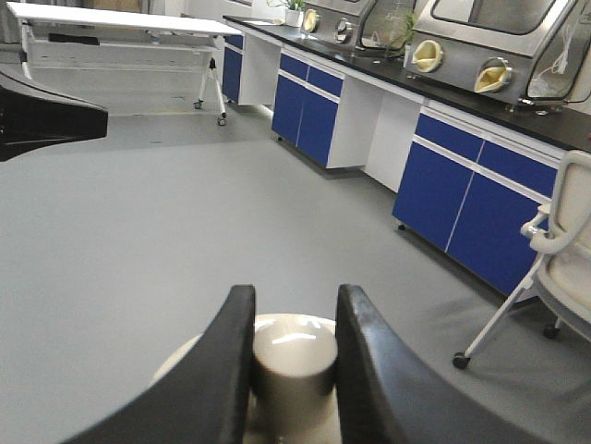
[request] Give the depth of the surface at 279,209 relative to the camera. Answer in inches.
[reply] 100.4 in
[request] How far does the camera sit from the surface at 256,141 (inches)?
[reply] 138.6 in
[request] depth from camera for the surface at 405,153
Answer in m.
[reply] 2.798 m
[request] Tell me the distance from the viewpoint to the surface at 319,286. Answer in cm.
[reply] 195.0 cm
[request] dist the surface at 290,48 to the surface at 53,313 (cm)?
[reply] 230.1 cm
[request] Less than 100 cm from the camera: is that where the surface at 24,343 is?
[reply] No
